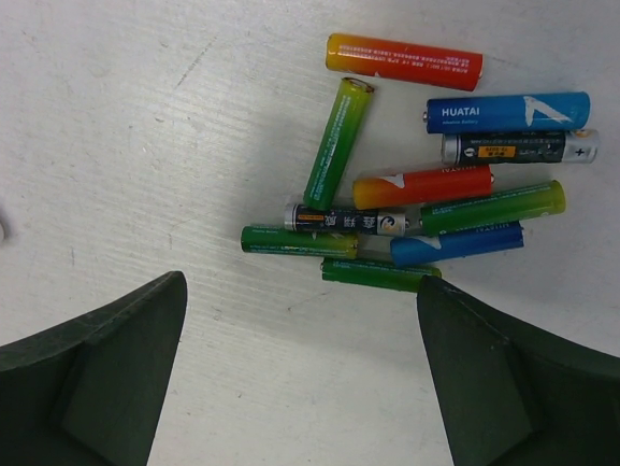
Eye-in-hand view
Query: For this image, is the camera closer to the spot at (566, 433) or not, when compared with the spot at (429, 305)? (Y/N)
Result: Y.
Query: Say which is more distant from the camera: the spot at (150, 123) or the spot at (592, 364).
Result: The spot at (150, 123).
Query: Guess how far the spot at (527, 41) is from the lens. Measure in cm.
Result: About 11.5 centimetres.
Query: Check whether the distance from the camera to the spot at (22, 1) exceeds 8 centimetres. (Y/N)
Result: Y.
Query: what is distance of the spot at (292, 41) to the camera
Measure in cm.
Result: About 12.7 centimetres.
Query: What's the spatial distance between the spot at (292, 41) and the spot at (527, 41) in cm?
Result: About 6.6 centimetres.
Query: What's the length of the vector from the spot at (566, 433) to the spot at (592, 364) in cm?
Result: About 1.4 centimetres.
